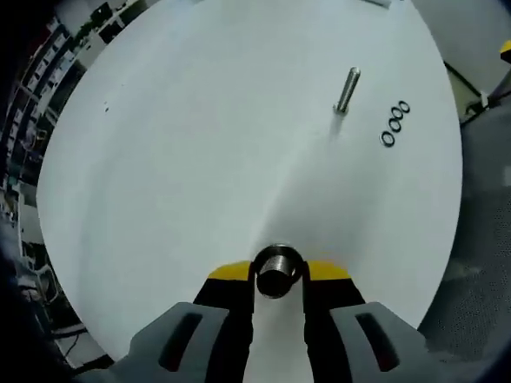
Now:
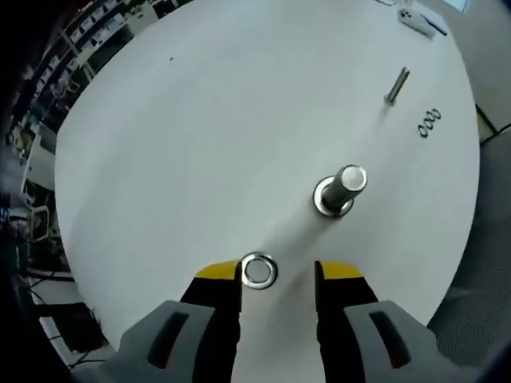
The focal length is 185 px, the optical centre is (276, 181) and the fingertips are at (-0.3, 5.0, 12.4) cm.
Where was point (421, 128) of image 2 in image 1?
[385, 135]
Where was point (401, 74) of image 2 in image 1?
[350, 77]
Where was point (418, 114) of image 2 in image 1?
[381, 114]
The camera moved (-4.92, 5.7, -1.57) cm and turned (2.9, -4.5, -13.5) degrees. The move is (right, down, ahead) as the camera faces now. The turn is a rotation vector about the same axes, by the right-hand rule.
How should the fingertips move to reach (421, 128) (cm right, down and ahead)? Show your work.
Match in image 1: (385, 135)
Lens distortion: too large to triangulate
Depth ≈ 18.5 cm
Right of the camera ≈ 19.5 cm
Down from the camera ≈ -7.2 cm
From the fingertips = (right, down, depth) − fingertips = (19.5, -7.2, 18.5) − (-0.3, 5.0, 12.4) = (19.8, -12.2, 6.1) cm
Between the fingers? no
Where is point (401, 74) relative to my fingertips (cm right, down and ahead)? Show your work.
Match in image 1: (350, 77)
Lens distortion: too large to triangulate
Depth ≈ 14.7 cm
Right of the camera ≈ 14.3 cm
Down from the camera ≈ -12.2 cm
From the fingertips = (right, down, depth) − fingertips = (14.3, -12.2, 14.7) − (-0.3, 5.0, 12.4) = (14.6, -17.2, 2.3) cm
Between the fingers? no
